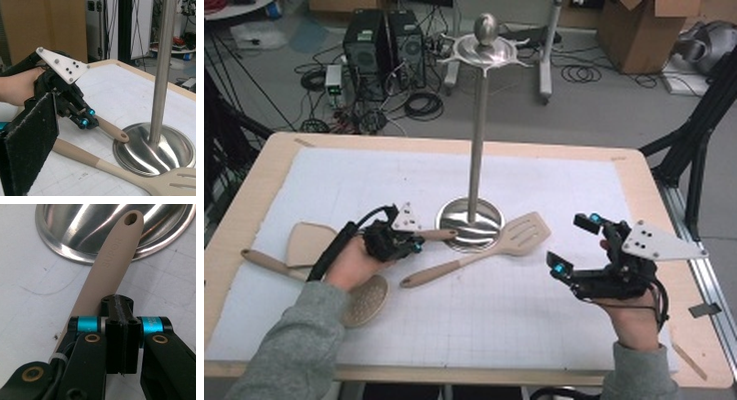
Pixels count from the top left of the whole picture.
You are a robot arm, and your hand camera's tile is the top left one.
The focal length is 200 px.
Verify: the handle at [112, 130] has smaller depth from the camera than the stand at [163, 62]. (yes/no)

No

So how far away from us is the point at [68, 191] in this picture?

From where the picture was taken, the point at [68, 191] is about 29.0 cm away.

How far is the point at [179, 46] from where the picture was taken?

From where the picture was taken, the point at [179, 46] is about 282.0 cm away.

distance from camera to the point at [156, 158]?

The distance between the lens and the point at [156, 158] is 32.4 cm.

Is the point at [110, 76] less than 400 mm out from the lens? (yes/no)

No

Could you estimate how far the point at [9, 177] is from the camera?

The camera is separated from the point at [9, 177] by 6.7 cm.

